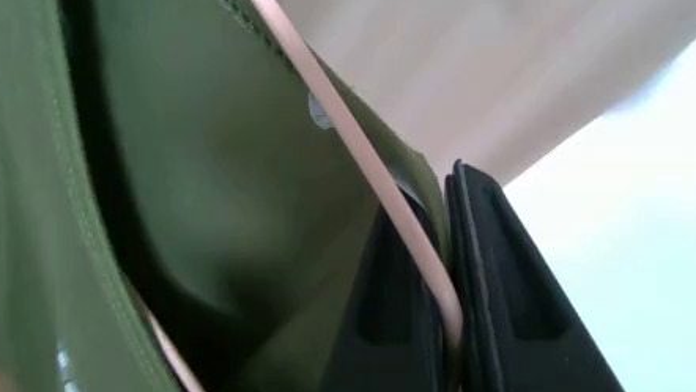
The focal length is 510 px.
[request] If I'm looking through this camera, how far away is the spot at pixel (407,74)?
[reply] Along the camera's viewing axis, the spot at pixel (407,74) is 0.922 meters out.
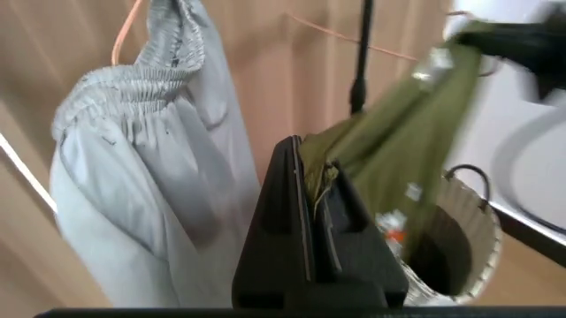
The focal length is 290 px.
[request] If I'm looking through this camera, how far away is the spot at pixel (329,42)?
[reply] Along the camera's viewing axis, the spot at pixel (329,42) is 0.707 meters out.
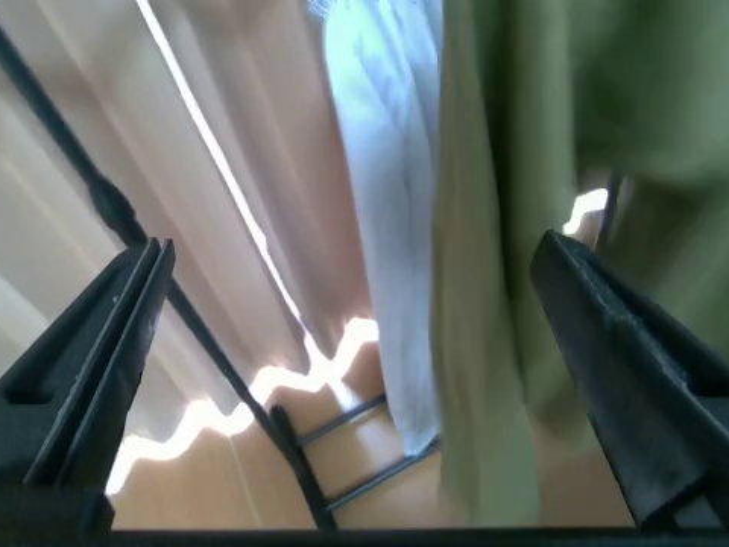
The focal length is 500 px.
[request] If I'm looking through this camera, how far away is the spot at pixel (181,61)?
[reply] Along the camera's viewing axis, the spot at pixel (181,61) is 0.615 meters out.
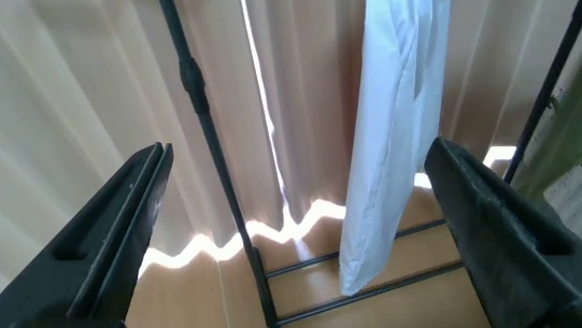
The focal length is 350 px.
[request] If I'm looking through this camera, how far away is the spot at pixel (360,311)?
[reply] Along the camera's viewing axis, the spot at pixel (360,311) is 1.032 meters out.
